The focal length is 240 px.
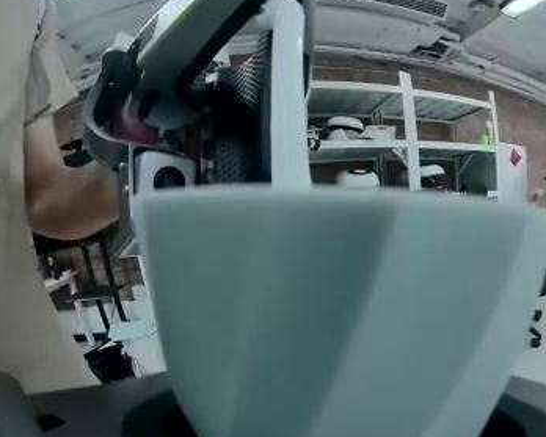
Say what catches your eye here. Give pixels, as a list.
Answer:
- cup (331,321)

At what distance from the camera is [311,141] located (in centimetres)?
148.3

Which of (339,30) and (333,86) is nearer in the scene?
(333,86)

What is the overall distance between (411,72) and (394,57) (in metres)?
0.312

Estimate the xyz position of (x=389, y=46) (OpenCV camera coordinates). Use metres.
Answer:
(1.036, -1.790, 1.938)

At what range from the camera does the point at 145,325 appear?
4.858ft

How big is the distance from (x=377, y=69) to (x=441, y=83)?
0.840m

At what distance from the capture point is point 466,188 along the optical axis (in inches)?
51.91

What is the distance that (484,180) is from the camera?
1.746 metres

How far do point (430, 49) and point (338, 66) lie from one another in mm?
1054

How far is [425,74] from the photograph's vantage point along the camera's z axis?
213.6 cm

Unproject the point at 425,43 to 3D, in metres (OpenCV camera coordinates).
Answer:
(1.343, -1.809, 1.748)

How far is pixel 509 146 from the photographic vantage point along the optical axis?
5.027 ft

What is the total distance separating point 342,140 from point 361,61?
4.328ft

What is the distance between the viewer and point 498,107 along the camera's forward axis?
6.986ft

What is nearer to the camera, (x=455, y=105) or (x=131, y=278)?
(x=455, y=105)

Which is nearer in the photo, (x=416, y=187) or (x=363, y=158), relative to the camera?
(x=416, y=187)

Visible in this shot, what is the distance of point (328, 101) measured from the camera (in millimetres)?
1801
